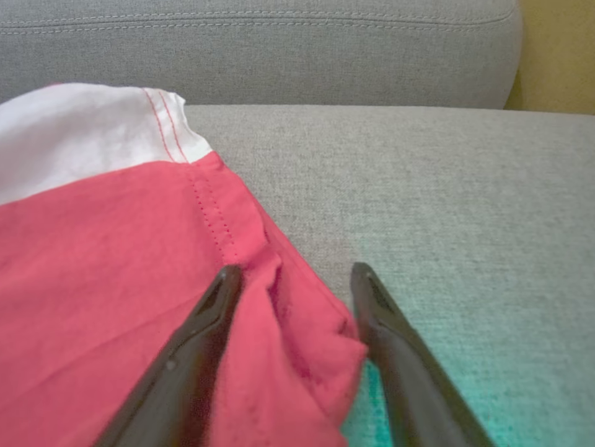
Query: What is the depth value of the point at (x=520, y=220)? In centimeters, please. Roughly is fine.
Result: 12 centimeters
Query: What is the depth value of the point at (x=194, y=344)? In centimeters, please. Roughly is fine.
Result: 7 centimeters
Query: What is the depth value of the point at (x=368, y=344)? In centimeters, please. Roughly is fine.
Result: 8 centimeters
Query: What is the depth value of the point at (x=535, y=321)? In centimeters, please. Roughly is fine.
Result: 9 centimeters
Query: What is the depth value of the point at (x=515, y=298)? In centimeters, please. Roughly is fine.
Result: 10 centimeters
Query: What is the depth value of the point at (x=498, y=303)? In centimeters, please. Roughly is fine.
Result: 10 centimeters
